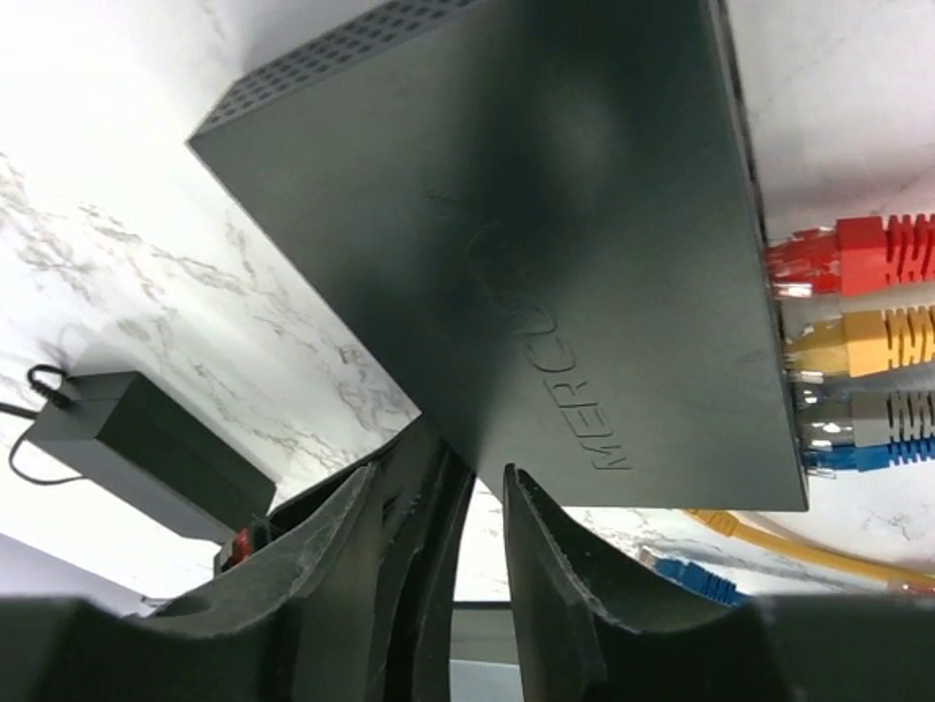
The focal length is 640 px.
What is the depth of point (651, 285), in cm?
12.9
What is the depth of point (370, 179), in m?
0.125
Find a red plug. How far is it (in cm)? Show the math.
Position in the image: (857, 259)
Opposite edges: (865, 216), (873, 289)
Size in the image = √((873 − 865)² + (289 − 216)²) = 73 px
Actual size ≈ 1.4 cm
Depth = focal length × actual size / size in the image = 640 × 1.4 / 73 = 12.3 cm
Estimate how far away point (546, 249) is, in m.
0.128
